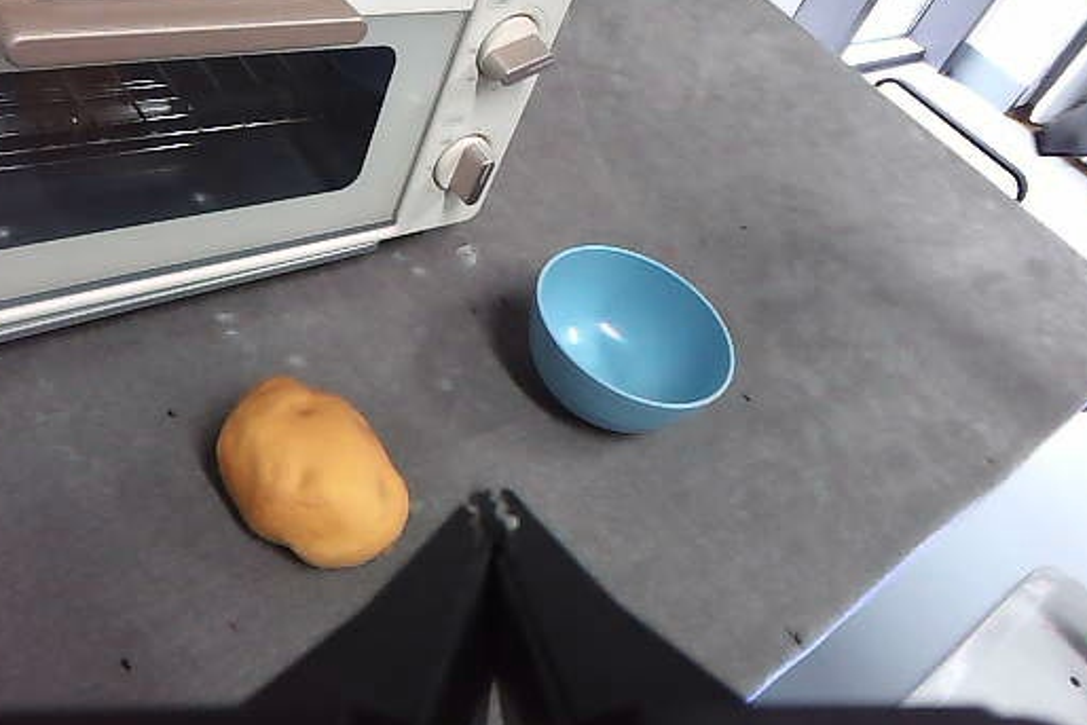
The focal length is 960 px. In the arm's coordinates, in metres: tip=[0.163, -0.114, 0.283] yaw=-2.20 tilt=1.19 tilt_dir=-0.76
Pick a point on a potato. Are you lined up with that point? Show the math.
Potato: at (311, 474)
Where the gripper would land if it went straight down: below the image
Gap right in the image ≈ -0.006 m
Gap up in the image ≈ 0.176 m
Image right, in the arm's axes = (cos(yaw), sin(yaw)) = (cos(-2.20), sin(-2.20)) = (-0.589, -0.808)
Image up, in the arm's axes = (-sin(yaw), cos(yaw)) = (0.808, -0.589)
Move = gap right · image right + gap up · image up = -0.006 · (-0.589, -0.808) + 0.176 · (0.808, -0.589) = (0.146, -0.099) m
Goal = tip + move = (0.163, -0.114) + (0.146, -0.099) = (0.309, -0.213) m
Length of the move = √(0.146² + (-0.099)²) = 0.176 m
Lined up (within 0.02 m)? 0.176 ≥ 0.02, so no
